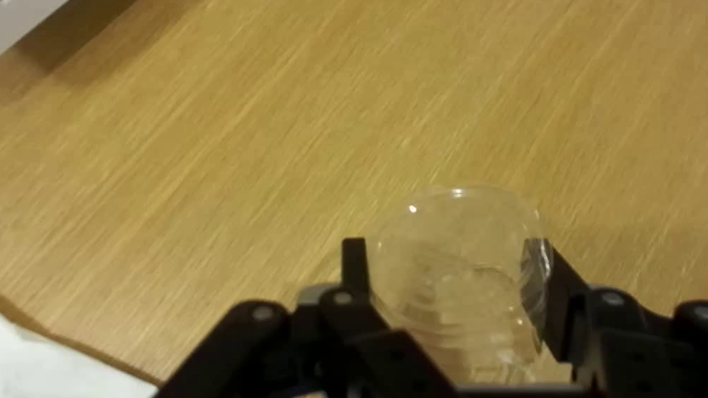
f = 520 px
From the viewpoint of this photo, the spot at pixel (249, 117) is 266 millimeters away.
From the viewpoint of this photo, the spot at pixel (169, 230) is 242 millimeters away.
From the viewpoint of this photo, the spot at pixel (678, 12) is 306 millimeters away.
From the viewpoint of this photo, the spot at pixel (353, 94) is 275 millimeters away.
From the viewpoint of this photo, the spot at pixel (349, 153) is 263 millimeters away.
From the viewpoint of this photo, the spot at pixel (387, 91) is 277 millimeters away.
